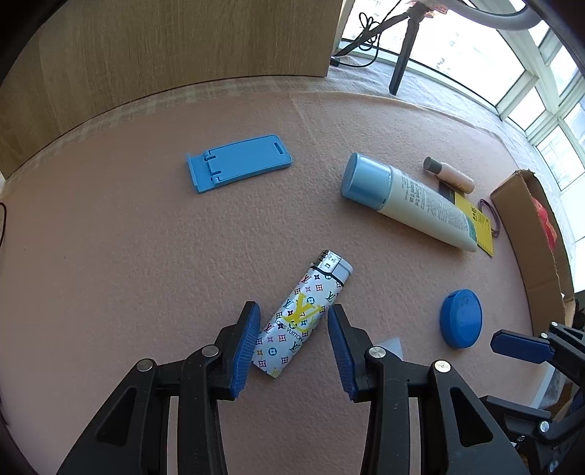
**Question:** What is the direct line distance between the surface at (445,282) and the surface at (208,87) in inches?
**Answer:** 12.4 in.

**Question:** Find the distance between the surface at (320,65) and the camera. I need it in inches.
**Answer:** 8.9 in.

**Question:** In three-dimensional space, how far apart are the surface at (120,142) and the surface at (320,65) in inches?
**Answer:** 10.2 in.

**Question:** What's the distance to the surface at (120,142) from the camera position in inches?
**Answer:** 6.0 in.

